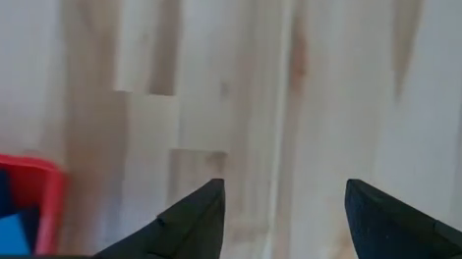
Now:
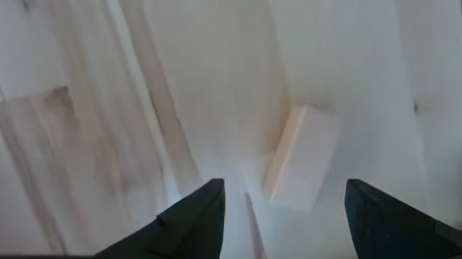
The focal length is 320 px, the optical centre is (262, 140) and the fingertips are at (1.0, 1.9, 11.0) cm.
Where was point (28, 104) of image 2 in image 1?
[195, 156]
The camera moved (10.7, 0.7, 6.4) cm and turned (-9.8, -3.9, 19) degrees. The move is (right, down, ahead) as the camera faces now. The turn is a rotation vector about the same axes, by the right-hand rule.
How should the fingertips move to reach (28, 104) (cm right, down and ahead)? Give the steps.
In image 1: (195, 156)
Lens distortion: small
Without the rotation = (195, 156) rotated by (9.8, 3.9, -19) degrees = (217, 119)
Shift in x = 217 - 28 = 189 px
Pixels from centre = 217 - 262 = -45 px
Depth = (focal length * move right - pixels from centre * move ahead) / shift = (320 * 10.7 - (-45) * 6.4) / 189 = (3424 - (-288)) / 189 = 3712 / 189 = 19.6 cm
Right of the camera: about -14.5 cm
Down from the camera: about -2.2 cm
Offset = (right, down, depth) - fingertips = (-14.5, -2.2, 19.6) - (1.0, 1.9, 11.0) = (-15.5, -4.1, 8.6) cm
Would closing now pinch that exact spot? no
